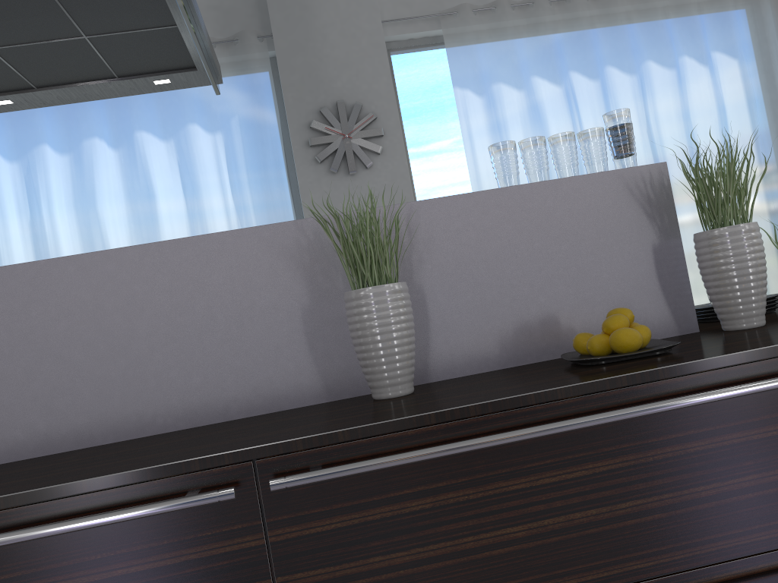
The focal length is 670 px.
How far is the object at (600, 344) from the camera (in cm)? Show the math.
Edge pixels: (587, 349), (612, 349)
Actual size ≈ 5.5 cm
Apparent size = 612 - 587 = 25 px
Depth = focal length · actual size / apparent size = 670 · 5.5 / 25 = 147.4 cm
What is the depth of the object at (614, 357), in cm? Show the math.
Edge pixels: (564, 359), (679, 342)
Actual size ≈ 25.6 cm
Apparent size = √((679 - 564)² + (359 - 342)²) = 116 px
Depth = focal length · actual size / apparent size = 670 · 25.6 / 116 = 147.9 cm
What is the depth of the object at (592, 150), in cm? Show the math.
Edge pixels: (590, 128), (597, 172)
Actual size ≈ 11.8 cm
Apparent size = √((597 - 590)² + (172 - 128)²) = 45 px
Depth = focal length · actual size / apparent size = 670 · 11.8 / 45 = 175.7 cm
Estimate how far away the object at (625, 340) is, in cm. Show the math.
Edge pixels: (609, 340), (642, 340)
Actual size ≈ 7.1 cm
Apparent size = 642 - 609 = 33 px
Depth = focal length · actual size / apparent size = 670 · 7.1 / 33 = 144.2 cm
